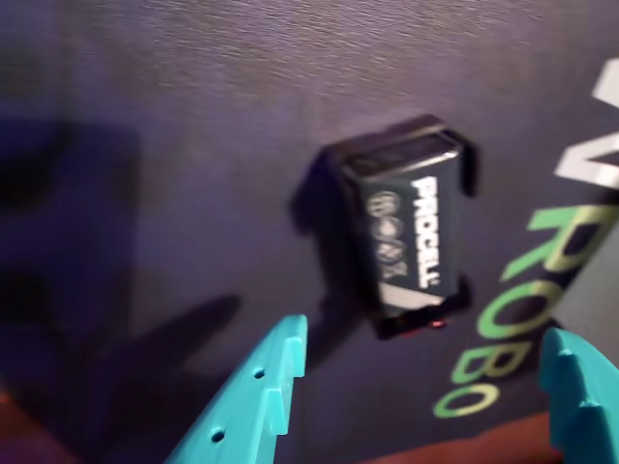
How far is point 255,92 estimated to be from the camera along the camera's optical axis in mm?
113

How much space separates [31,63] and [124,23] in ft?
0.093

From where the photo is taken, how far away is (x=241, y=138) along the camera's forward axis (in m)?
0.119

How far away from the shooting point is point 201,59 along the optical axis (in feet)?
0.340

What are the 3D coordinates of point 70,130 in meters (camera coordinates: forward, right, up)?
(0.105, -0.066, 0.039)

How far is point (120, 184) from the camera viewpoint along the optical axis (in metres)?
0.117

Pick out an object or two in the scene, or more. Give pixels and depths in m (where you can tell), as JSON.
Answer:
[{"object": "dark mat", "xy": [193, 144], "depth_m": 0.116}, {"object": "battery pack", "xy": [405, 226]}]

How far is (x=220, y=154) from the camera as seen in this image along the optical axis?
0.395ft

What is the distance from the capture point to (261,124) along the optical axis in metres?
0.119

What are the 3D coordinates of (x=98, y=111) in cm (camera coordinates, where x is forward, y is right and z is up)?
(10.4, -5.7, 4.4)

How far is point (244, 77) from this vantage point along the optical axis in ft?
0.359

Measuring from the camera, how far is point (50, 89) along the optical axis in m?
0.098

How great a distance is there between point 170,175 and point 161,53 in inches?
1.47

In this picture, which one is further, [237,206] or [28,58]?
[237,206]

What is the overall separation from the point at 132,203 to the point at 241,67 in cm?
6.0
